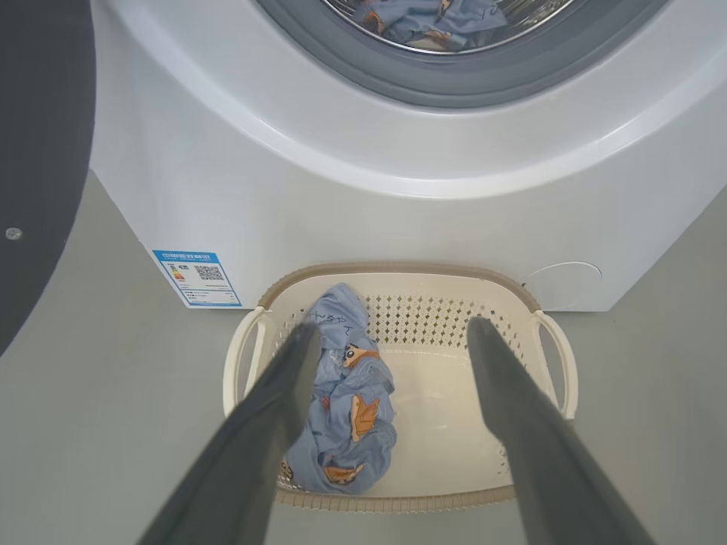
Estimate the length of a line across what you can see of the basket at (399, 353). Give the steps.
True size ≈ 20.1 cm
Edges: (399, 263), (399, 512)
Size in pixels = 512 - 263 = 249 px
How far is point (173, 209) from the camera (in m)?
0.306
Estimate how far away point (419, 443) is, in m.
0.365
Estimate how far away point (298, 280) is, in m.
0.335
